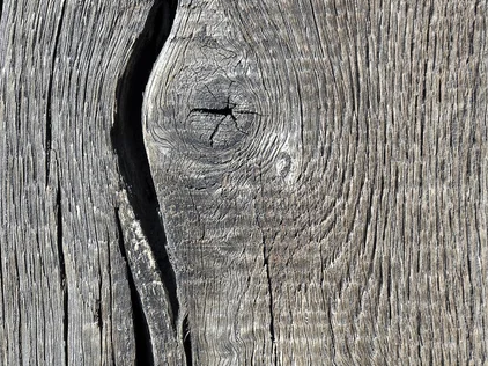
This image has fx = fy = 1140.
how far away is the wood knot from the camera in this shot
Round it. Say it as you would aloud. forty centimetres
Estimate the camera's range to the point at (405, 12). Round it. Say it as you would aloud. thirty-nine centimetres
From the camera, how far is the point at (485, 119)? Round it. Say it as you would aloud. thirty-nine centimetres
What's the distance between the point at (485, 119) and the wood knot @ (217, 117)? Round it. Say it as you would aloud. nine centimetres
